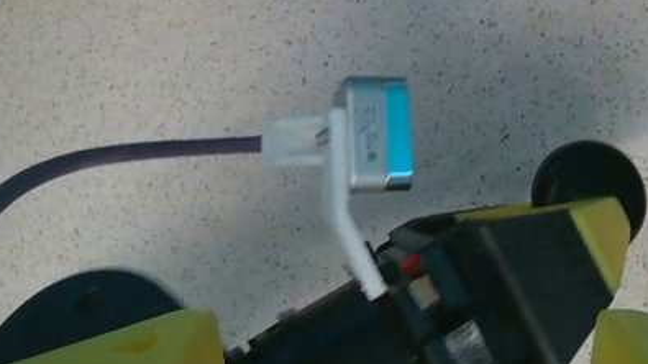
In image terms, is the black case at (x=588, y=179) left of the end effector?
No.
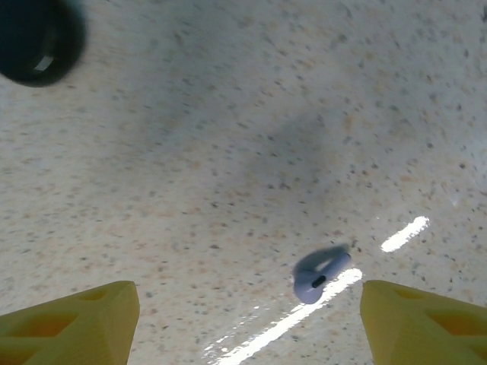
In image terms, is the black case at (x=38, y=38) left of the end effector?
Yes.
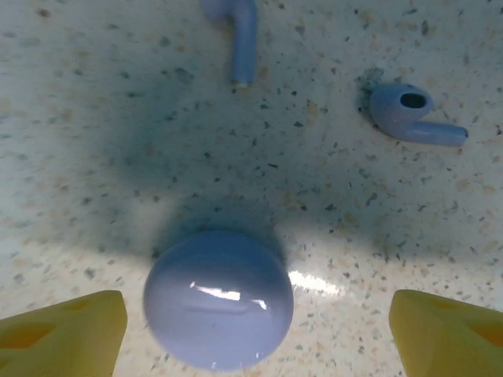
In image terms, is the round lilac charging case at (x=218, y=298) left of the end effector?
Yes.
